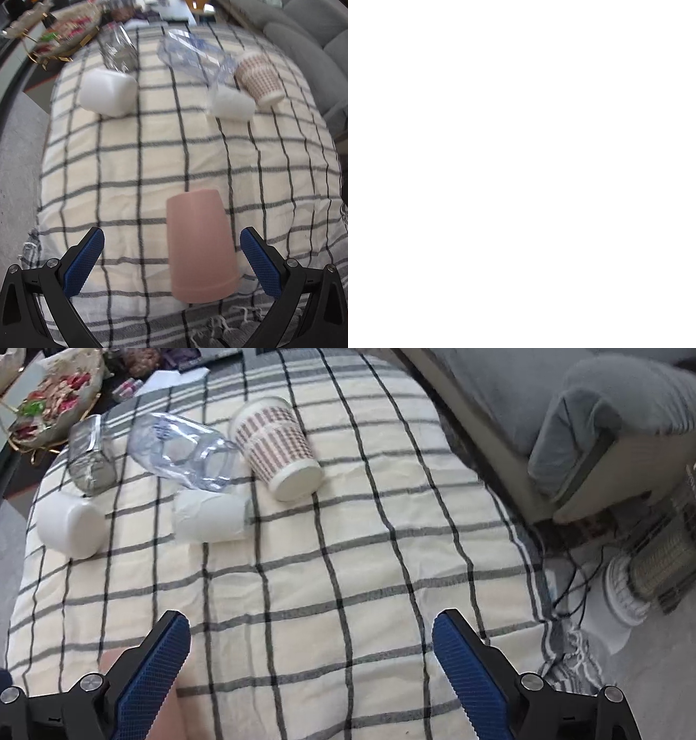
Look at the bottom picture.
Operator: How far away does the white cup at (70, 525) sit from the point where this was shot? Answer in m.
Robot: 0.270 m
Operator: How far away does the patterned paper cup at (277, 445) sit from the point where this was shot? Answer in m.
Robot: 0.289 m
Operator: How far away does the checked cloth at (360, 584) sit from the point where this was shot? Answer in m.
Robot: 0.269 m
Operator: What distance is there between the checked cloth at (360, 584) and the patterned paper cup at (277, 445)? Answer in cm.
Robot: 14.1 cm
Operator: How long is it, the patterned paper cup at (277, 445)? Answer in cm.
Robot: 11.0 cm
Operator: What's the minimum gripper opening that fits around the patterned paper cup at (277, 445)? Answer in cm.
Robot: 5.7 cm
